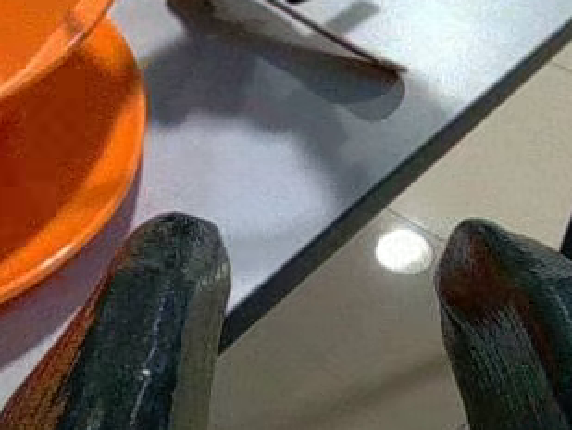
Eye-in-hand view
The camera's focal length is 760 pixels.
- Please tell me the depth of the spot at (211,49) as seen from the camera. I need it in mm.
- 287 mm
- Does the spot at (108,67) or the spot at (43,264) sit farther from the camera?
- the spot at (108,67)
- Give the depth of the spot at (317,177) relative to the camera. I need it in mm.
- 243 mm
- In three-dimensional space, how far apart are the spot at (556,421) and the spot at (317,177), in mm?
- 180 mm
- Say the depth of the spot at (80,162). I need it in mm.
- 243 mm
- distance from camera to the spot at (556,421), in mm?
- 66 mm
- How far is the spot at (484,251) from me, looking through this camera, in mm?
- 89 mm
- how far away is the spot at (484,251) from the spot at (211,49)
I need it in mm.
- 215 mm
